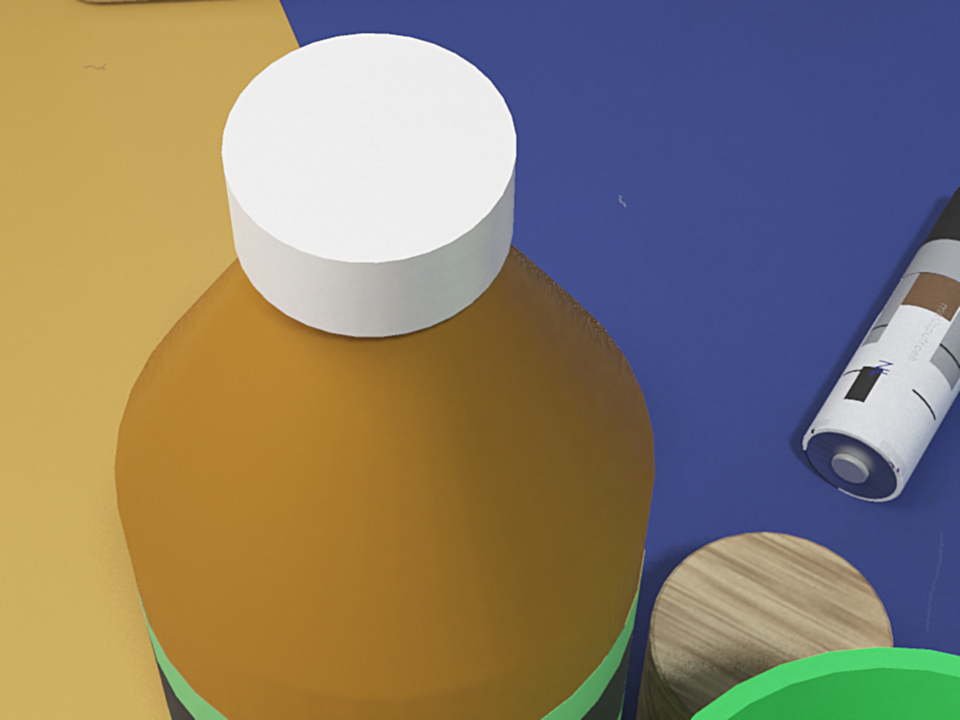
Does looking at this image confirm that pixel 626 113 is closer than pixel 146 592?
No

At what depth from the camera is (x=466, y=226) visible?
222 mm

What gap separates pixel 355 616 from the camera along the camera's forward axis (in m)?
0.253

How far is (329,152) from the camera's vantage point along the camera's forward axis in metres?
0.227

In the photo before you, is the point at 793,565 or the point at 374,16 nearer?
the point at 793,565

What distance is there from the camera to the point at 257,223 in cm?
22.2

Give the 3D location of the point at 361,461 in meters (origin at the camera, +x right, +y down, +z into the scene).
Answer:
(-0.013, 0.011, 0.244)

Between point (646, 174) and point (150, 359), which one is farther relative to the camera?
point (646, 174)

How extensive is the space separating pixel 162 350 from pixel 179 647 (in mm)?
37

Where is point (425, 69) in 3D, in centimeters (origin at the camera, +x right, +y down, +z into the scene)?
(-0.6, -3.0, 23.3)

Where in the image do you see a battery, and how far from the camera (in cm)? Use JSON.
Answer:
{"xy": [896, 377], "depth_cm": 42.3}

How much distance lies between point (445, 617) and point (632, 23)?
0.271 meters

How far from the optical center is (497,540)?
0.253 meters

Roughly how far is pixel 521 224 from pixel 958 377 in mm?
98

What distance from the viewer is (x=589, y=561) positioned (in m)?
0.263

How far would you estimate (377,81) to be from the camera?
0.232 metres

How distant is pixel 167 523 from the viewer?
0.262 metres

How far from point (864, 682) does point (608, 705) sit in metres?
0.034
